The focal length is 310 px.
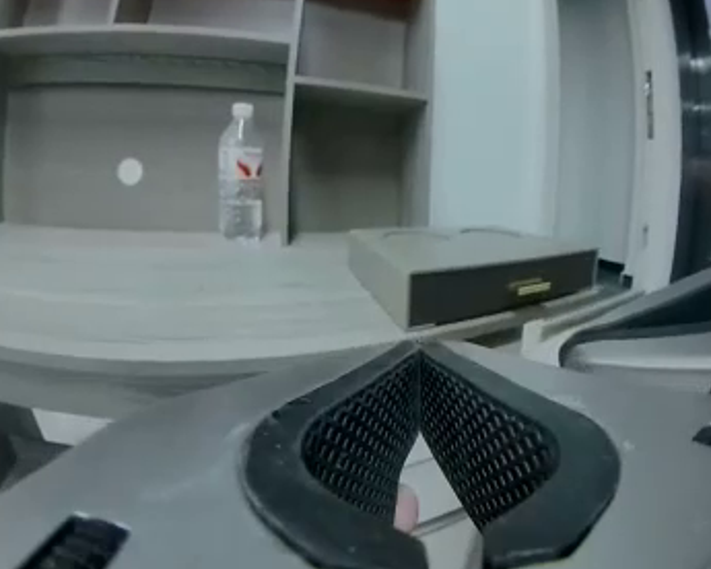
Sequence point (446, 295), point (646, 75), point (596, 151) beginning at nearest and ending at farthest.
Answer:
point (446, 295) → point (646, 75) → point (596, 151)

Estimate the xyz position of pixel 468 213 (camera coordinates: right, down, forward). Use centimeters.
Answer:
(26.9, -16.2, 69.3)

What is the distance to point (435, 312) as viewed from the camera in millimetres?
241

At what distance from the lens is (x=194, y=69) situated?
42.4 cm

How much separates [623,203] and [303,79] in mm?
1784

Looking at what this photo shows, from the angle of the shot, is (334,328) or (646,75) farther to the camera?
(646,75)

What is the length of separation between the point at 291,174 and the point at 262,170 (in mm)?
54

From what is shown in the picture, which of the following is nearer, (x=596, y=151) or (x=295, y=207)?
(x=295, y=207)

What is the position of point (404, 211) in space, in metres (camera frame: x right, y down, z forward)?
(0.097, -0.144, 0.603)

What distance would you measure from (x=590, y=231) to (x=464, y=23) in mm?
1549

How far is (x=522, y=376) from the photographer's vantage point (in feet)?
0.26

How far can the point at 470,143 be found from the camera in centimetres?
64.2

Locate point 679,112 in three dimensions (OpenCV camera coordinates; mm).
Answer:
(1598, -739, 866)

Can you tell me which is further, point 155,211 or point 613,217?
point 613,217

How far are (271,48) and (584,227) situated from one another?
1.92 m

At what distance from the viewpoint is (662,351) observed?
0.07 m

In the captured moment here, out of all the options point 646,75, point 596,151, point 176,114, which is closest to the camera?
point 176,114

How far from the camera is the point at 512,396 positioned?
0.229 ft

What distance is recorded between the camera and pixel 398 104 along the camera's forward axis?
0.50 metres

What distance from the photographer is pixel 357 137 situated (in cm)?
54.5

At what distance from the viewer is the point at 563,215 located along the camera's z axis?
65.58 inches

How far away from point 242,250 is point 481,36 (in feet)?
2.42

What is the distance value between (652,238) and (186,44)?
1.83 meters
